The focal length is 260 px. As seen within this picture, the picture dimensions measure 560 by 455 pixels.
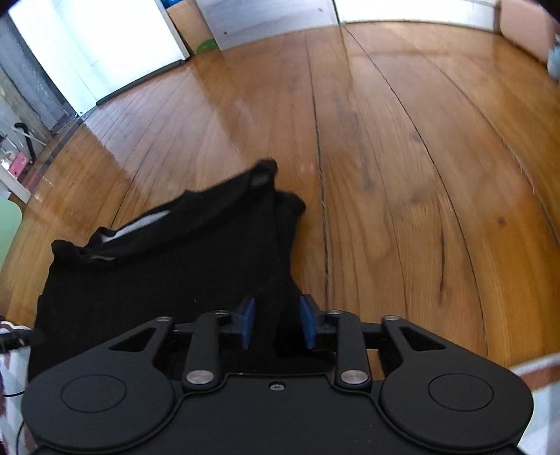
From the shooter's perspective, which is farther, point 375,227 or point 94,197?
point 94,197

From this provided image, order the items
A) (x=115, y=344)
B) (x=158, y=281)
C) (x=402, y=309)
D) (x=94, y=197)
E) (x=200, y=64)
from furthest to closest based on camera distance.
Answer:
(x=200, y=64) → (x=94, y=197) → (x=158, y=281) → (x=402, y=309) → (x=115, y=344)

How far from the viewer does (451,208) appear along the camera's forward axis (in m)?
0.214

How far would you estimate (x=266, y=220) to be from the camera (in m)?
0.236

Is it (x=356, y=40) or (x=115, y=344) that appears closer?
(x=115, y=344)

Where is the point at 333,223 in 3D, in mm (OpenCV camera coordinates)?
(56, -16, 247)

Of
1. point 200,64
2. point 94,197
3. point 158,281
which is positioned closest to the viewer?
point 158,281

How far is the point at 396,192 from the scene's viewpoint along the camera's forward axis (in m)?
0.244

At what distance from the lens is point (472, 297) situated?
0.166 m

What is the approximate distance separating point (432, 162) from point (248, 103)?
33.8 centimetres

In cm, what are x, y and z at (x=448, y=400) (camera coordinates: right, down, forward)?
(3.9, 3.6, 4.1)

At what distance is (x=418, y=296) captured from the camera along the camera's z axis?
0.184 m

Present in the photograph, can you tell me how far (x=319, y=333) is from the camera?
9.3cm

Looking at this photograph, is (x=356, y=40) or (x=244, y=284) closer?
(x=244, y=284)

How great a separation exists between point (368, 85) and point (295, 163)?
0.226 metres

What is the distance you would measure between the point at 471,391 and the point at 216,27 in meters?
1.079

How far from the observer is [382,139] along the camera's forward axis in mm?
290

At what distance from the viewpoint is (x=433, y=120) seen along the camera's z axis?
0.286m

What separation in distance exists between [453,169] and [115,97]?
1427 mm

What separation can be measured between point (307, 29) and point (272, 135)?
26.16 inches

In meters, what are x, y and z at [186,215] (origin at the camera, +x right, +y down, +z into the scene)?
(-0.098, -0.027, 0.278)

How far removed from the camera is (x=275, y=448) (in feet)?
0.117

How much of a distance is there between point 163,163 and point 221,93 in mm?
232
